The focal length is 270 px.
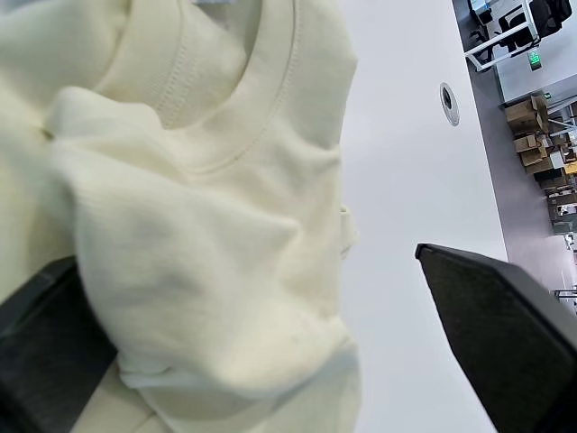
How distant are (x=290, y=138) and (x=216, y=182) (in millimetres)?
41

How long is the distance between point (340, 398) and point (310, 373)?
0.050m

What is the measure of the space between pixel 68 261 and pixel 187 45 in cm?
7.6

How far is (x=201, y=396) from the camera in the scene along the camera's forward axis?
3.07 inches

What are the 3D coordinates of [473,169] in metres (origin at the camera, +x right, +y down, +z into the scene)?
(0.260, -0.088, 0.384)

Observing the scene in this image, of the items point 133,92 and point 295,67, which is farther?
point 295,67

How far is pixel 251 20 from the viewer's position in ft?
0.349

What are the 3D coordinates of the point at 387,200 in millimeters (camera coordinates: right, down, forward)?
(78, -25, 216)

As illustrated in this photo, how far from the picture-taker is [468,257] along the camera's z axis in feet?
0.238

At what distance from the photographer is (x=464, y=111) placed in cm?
39.6

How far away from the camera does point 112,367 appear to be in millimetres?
72

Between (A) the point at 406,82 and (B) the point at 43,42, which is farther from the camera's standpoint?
(A) the point at 406,82

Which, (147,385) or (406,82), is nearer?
(147,385)

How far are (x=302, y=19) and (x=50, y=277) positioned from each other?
0.402 ft

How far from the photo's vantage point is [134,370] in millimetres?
72

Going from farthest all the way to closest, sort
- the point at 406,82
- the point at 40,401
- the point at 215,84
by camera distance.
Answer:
1. the point at 406,82
2. the point at 215,84
3. the point at 40,401

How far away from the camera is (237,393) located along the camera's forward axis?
0.077 m

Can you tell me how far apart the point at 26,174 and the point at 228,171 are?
0.177 ft

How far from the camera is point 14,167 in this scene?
6.9 centimetres

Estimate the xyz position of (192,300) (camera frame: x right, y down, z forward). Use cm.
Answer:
(-2.3, 1.7, 6.7)

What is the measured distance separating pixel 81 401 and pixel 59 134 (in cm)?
6.6

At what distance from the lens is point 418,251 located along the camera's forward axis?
0.319ft

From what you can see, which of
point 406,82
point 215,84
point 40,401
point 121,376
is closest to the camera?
point 40,401
